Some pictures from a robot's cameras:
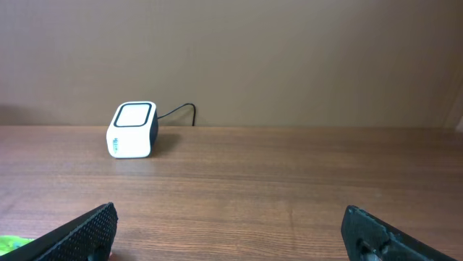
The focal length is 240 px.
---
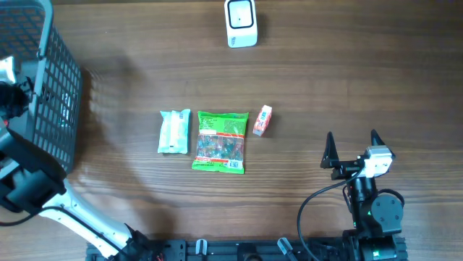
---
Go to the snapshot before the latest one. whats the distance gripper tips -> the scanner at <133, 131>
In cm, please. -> 43.3 centimeters
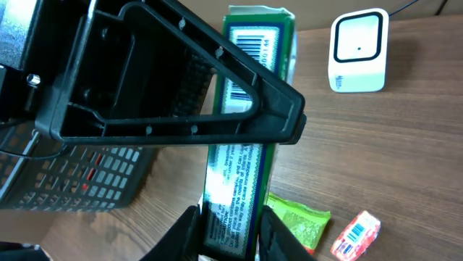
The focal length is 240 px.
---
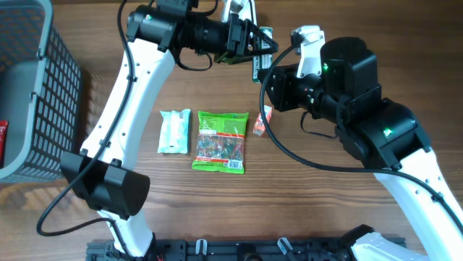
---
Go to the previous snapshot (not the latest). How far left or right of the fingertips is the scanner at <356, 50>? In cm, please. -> Right: 21.7 centimeters
